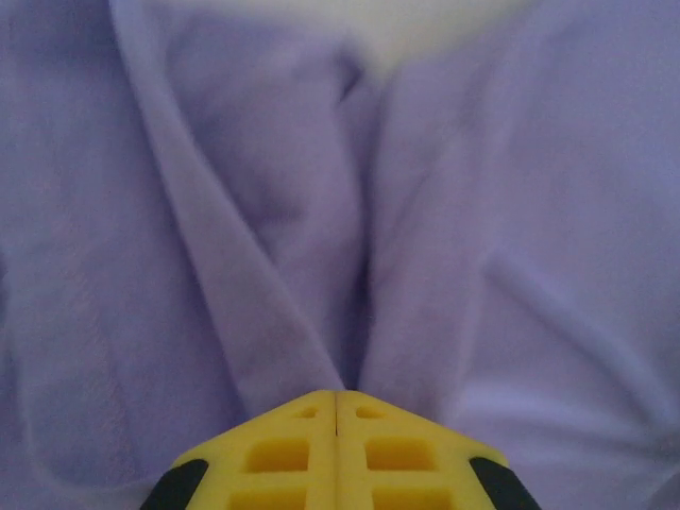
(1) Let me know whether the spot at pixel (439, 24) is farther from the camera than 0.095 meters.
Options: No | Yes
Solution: Yes
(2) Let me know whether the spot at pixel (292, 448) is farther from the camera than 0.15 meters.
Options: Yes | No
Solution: No
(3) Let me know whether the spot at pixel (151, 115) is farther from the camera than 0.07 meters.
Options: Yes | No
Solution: Yes
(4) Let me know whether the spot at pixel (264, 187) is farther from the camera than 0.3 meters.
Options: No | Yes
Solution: No
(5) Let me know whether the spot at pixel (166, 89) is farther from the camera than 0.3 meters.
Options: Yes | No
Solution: No
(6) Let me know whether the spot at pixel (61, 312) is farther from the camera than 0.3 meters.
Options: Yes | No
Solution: No
